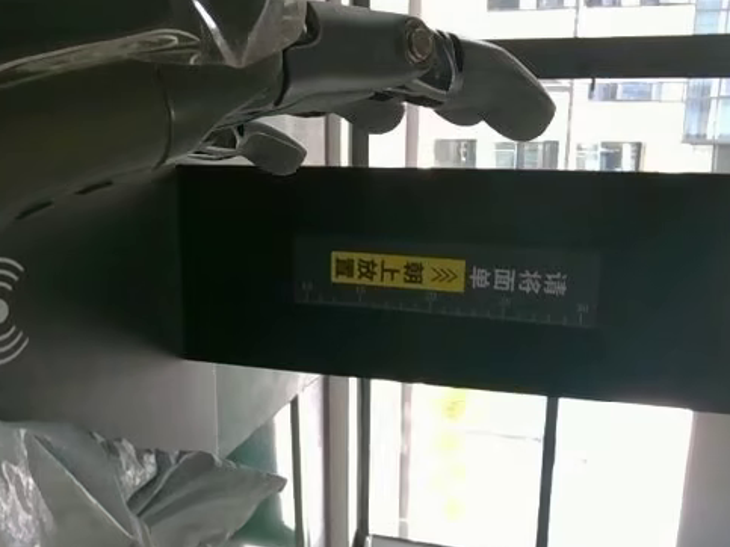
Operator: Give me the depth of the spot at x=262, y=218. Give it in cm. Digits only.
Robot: 47.2
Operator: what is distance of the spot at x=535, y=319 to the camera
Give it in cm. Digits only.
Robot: 42.4
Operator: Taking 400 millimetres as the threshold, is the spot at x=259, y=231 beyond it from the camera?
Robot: yes
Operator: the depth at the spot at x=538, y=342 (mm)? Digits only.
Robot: 426
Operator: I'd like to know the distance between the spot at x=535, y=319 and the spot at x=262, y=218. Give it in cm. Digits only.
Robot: 20.3
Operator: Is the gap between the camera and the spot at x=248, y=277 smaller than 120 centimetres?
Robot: yes
